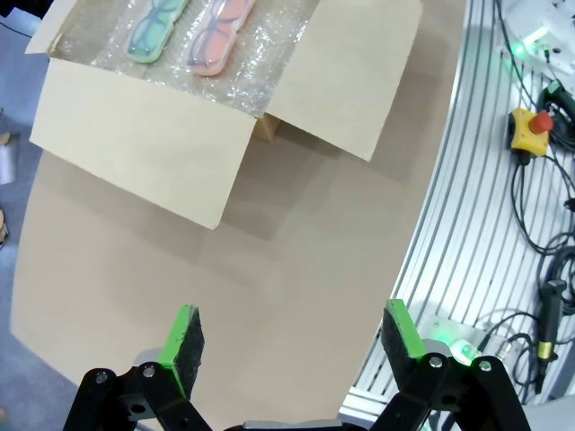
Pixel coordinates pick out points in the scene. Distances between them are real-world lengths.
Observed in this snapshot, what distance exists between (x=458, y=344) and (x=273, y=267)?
36.5 centimetres

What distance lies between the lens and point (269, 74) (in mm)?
409

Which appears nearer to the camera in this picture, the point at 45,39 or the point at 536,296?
the point at 45,39

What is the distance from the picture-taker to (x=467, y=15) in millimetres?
553

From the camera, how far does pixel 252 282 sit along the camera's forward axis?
0.412 metres

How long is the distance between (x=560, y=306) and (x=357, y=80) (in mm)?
582

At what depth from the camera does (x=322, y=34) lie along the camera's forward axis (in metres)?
0.312

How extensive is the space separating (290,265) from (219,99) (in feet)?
0.782

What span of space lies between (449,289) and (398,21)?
449mm

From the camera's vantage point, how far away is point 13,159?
120.1cm

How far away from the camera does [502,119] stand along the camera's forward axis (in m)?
0.543

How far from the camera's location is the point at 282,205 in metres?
0.413

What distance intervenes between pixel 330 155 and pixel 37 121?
0.425m

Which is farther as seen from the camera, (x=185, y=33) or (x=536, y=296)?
(x=536, y=296)

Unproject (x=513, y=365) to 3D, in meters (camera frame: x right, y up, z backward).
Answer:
(0.469, -0.302, -0.511)

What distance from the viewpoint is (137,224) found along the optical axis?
423 mm

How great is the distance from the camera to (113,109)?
33.8cm

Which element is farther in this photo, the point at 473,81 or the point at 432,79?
the point at 473,81

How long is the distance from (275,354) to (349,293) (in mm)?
127

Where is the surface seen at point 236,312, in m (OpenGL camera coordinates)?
(-0.066, -0.121, -0.412)

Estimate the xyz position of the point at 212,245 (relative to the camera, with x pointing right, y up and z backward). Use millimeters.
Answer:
(-97, -33, -416)
